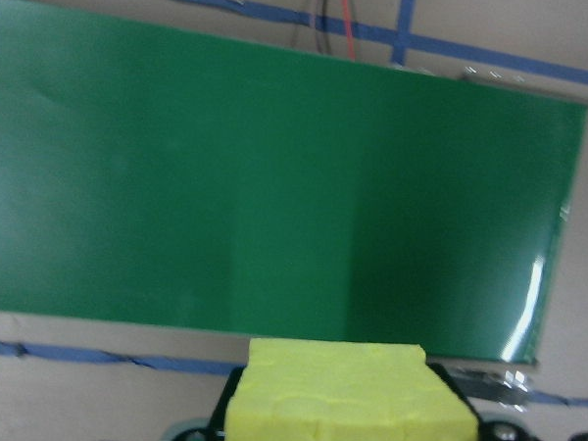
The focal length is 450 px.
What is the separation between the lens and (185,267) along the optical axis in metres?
0.23

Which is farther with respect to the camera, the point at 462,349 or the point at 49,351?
the point at 49,351

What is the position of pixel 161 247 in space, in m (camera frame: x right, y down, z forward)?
(-0.067, 0.014, 0.231)

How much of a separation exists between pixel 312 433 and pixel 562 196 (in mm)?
206

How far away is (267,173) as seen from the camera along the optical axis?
0.763 ft

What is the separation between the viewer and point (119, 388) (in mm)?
308

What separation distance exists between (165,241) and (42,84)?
9.3 centimetres

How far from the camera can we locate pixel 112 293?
230mm

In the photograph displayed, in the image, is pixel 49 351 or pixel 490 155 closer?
pixel 490 155

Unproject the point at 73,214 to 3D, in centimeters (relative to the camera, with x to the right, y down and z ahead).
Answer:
(-10.8, -0.3, 22.5)

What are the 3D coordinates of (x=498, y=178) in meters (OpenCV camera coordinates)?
(0.110, -0.022, 0.242)

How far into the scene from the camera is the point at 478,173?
24.1cm

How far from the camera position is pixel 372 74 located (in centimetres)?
23.1

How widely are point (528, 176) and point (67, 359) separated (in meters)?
0.31

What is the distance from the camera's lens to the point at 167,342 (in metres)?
0.31

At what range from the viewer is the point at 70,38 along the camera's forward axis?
216 millimetres

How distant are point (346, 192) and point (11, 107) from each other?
16.7 centimetres

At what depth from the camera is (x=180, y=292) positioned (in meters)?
0.23

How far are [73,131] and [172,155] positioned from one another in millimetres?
47

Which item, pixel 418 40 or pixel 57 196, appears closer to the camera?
pixel 57 196

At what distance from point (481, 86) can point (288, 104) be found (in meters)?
0.10
